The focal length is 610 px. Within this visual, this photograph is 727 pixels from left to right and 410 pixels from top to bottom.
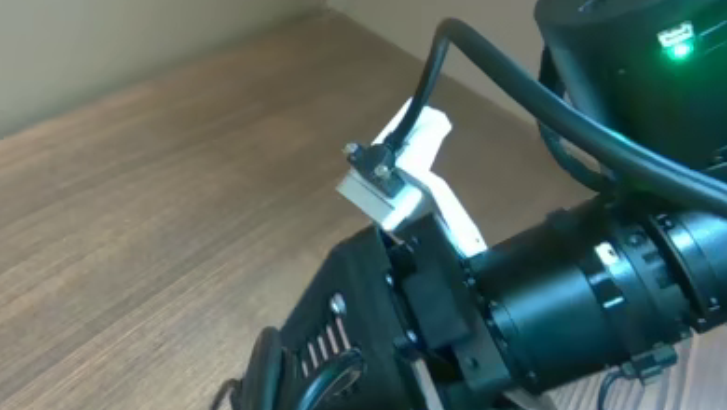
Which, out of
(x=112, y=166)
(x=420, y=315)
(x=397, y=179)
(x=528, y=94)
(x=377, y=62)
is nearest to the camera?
(x=528, y=94)

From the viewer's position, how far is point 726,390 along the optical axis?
647 mm

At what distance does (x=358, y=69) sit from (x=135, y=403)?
596mm

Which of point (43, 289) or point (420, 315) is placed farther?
point (43, 289)

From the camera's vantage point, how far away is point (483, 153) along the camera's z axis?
82.2cm

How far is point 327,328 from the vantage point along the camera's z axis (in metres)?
0.218

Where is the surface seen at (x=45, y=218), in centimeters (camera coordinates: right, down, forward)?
(-27.4, 1.1, 48.8)

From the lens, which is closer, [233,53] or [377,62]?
[233,53]

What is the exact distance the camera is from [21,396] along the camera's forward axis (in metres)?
0.375

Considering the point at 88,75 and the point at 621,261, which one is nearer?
the point at 621,261

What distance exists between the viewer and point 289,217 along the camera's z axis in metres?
0.600

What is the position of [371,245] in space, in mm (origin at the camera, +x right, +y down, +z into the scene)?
(2, 14, 213)

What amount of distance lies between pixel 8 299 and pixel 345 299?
33.8 centimetres

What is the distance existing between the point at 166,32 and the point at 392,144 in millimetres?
528

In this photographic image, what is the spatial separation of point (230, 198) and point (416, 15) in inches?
19.76

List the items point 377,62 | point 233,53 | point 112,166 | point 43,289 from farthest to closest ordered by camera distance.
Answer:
point 377,62 > point 233,53 > point 112,166 > point 43,289

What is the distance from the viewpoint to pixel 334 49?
89.3 cm

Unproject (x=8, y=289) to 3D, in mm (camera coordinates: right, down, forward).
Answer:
(-272, 65, 426)

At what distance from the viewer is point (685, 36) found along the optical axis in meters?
0.166

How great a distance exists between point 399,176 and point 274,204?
36.1 centimetres

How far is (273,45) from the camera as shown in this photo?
843 millimetres

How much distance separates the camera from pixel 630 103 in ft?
0.581

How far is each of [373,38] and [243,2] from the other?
238 mm
